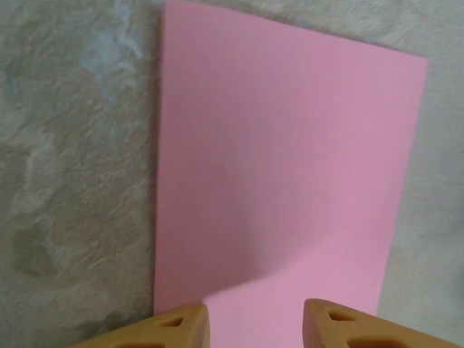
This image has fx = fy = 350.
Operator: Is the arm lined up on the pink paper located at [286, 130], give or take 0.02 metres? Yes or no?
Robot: No.
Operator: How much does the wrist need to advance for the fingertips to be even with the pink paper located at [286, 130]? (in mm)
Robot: Around 21 millimetres to go.
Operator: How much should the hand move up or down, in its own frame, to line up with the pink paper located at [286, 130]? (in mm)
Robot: It's 44 millimetres up in the gripper's frame.
